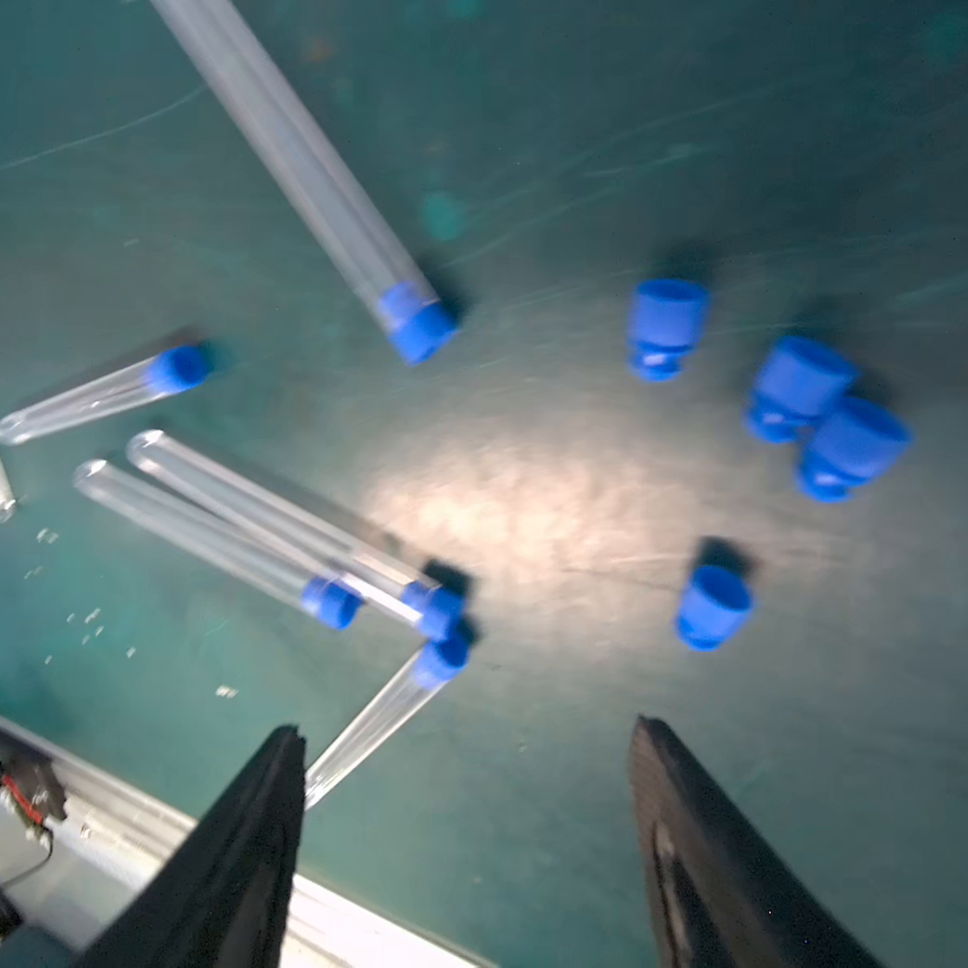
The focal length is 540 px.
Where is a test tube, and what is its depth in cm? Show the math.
Pixel: (232, 62)
Opposite edges: (281, 186), (333, 148)
Apparent size = √((333 − 281)² + (186 − 148)²) = 64 px
Physical size ≈ 2.0 cm
Distance = focal length × physical size ÷ apparent size = 540 × 2.0 ÷ 64 = 16.9 cm
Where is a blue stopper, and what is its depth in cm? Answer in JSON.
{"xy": [803, 381], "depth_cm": 11.6}
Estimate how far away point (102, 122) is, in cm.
19.3
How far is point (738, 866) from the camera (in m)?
0.067
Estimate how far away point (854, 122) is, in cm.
10.8
